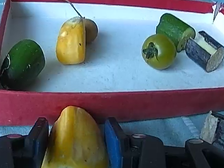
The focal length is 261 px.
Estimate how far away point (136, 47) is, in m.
0.281
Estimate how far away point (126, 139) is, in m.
0.106
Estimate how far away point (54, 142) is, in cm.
12.8
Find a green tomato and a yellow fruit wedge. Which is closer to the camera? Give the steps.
Green tomato: at (159, 56), depth ~ 23.5 cm
Yellow fruit wedge: at (74, 154), depth ~ 12.3 cm
Compare the depths: 12.3 < 23.5
Closer to the camera: yellow fruit wedge
